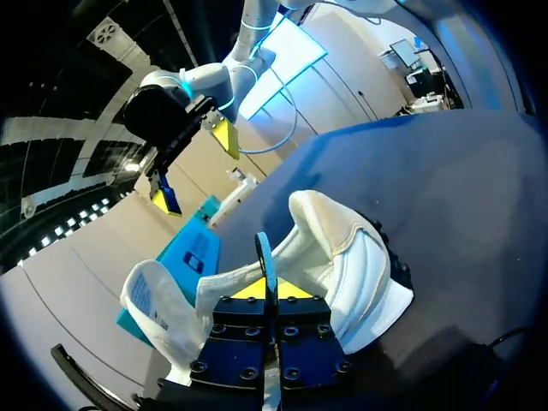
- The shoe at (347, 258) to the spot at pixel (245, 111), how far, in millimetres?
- About 1843 millimetres
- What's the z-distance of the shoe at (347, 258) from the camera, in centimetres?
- About 9.3 centimetres
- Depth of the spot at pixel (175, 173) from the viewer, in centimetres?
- About 208.6 centimetres
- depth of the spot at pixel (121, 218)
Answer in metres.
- About 1.808 metres
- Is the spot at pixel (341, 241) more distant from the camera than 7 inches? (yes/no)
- No
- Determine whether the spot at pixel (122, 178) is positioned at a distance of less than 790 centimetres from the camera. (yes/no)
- Yes
